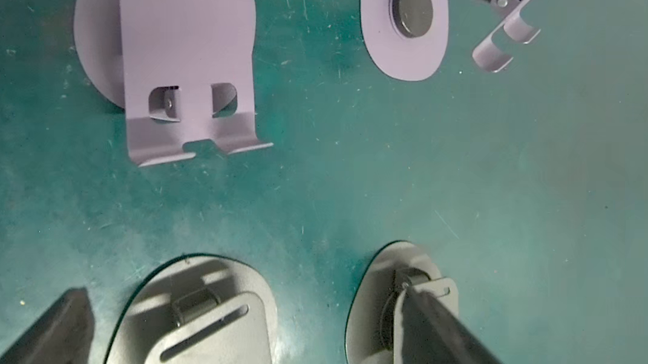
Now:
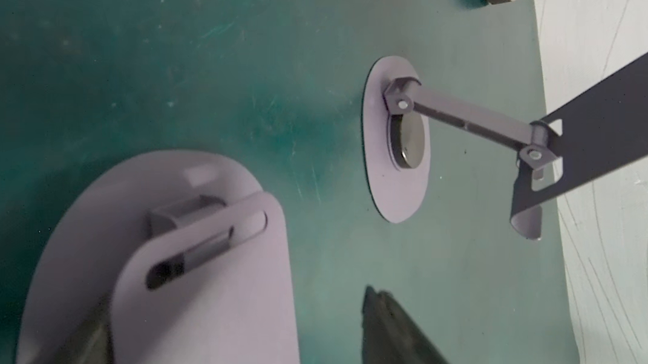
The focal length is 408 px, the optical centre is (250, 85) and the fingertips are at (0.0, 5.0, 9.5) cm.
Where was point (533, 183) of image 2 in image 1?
[504, 28]
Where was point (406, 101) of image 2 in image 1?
out of view
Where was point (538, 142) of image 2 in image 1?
out of view
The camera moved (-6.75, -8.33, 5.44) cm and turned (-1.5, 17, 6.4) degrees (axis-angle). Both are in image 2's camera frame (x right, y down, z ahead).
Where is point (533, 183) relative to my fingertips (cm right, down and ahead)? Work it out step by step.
In image 1: (504, 28)
Lens distortion: small
With the camera's turn undone = (504, 28) rotated by (1.5, -17, -6.4) degrees = (352, 6)
Shift in x = 352 - 533 = -181 px
Pixels from centre = 352 - 250 = 102 px
Depth = (focal length · move right - pixels from centre · move ahead) / shift = (408 · (-6.75) - 102 · 5.44) / (-181) = (-2754 - 554.88) / (-181) = -3308.88 / (-181) = 18.3 cm
Right of the camera ≈ 12.8 cm
Down from the camera ≈ 4.1 cm
From the fingertips = (right, down, depth) - fingertips = (12.8, 4.1, 18.3) - (0.0, 5.0, 9.5) = (12.8, -0.9, 8.8) cm
Is that point where the fingertips would close? no
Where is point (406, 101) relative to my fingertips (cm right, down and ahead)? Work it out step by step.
In image 1: out of view, so can't triangulate
Depth by eye ≈ 20.3 cm
Right of the camera = (x - centre x) · depth / focal length = (406 - 250) · 20.3 / 408 = 7.8 cm
Down from the camera = (y - centre y) · depth / focal length = (101 - 85) · 20.3 / 408 = 0.8 cm
From the fingertips = (right, down, depth) - fingertips = (7.8, 0.8, 20.3) - (0.0, 5.0, 9.5) = (7.8, -4.2, 10.8) cm
Is that point where the fingertips would close? no
